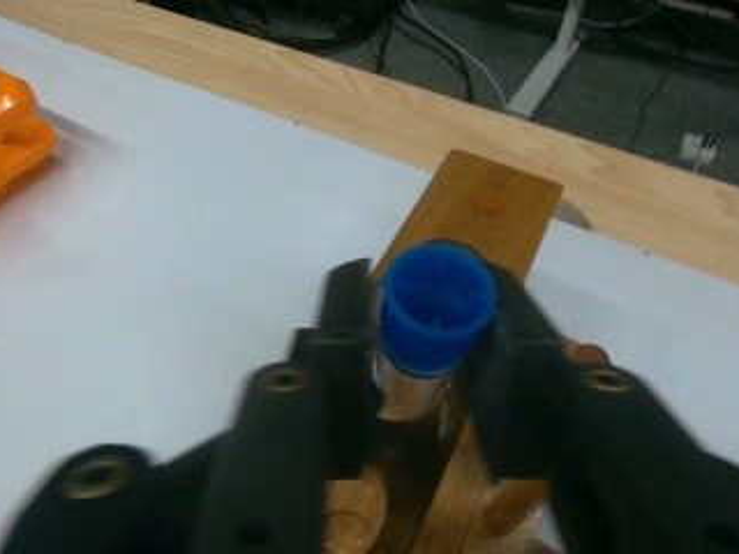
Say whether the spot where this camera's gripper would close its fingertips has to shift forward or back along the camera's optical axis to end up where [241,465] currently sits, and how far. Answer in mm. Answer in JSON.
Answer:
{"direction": "back", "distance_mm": 58}

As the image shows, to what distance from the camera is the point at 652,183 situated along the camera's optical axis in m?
0.296

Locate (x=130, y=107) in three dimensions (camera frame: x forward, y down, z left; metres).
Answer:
(0.306, -0.104, 0.147)

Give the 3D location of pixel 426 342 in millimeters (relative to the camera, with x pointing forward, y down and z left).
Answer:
(79, 10, -9)

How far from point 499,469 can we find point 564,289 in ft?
0.533

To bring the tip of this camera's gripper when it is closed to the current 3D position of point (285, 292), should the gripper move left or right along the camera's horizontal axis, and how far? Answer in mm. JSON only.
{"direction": "left", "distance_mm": 46}

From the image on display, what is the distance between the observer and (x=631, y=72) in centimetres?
142.7

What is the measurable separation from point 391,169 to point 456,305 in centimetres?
19.9

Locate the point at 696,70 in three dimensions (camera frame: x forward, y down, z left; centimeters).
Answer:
(143.6, -59.4, -93.9)

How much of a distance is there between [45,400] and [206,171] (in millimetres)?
136

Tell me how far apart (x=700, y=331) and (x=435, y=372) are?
0.181m

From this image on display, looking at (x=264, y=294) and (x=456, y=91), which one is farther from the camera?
(x=456, y=91)

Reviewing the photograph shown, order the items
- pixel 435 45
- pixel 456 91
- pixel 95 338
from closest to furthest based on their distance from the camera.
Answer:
1. pixel 95 338
2. pixel 456 91
3. pixel 435 45

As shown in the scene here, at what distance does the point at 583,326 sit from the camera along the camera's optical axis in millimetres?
214

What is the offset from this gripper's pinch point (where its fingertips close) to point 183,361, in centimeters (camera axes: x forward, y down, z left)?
(9.1, 2.8, 8.4)

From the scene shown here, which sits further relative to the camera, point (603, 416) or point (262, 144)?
point (262, 144)

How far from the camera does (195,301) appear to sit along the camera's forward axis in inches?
8.70

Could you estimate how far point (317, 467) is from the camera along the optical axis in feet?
0.175

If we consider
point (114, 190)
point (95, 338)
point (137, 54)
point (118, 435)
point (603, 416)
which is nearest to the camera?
point (603, 416)

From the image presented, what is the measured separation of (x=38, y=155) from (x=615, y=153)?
0.329 metres

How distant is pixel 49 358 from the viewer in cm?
20.4

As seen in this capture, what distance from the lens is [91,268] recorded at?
232 mm

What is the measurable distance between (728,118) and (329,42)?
3.639 ft

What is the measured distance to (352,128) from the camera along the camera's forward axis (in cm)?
32.6

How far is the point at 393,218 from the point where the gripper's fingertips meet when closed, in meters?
0.143

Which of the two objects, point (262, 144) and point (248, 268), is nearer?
point (248, 268)

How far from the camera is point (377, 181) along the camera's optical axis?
0.267 meters
